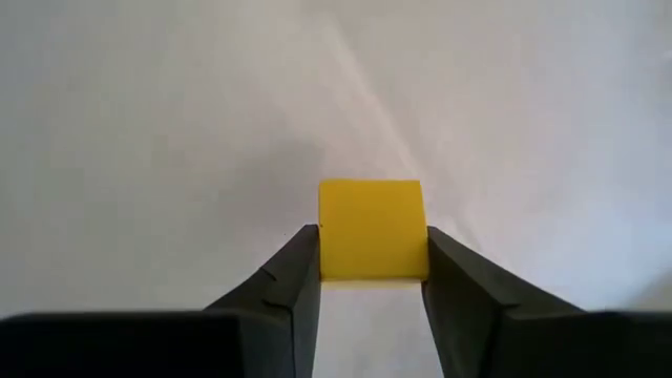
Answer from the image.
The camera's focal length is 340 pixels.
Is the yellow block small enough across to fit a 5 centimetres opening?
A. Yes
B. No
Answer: A
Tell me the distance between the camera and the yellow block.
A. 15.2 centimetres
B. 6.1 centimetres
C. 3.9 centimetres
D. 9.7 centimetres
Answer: D
